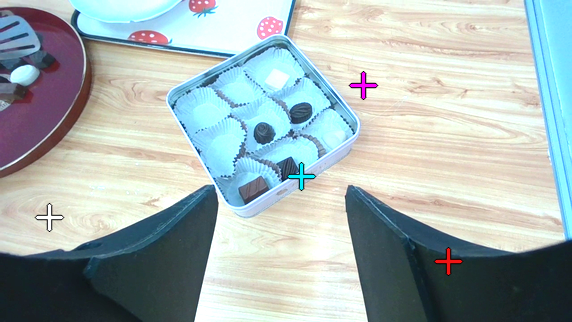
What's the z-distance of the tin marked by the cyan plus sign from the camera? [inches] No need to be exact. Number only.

13

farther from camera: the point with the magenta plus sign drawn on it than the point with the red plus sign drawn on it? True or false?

true

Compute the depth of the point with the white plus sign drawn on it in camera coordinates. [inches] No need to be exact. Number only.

14

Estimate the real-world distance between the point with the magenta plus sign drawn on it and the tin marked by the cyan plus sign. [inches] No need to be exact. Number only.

7

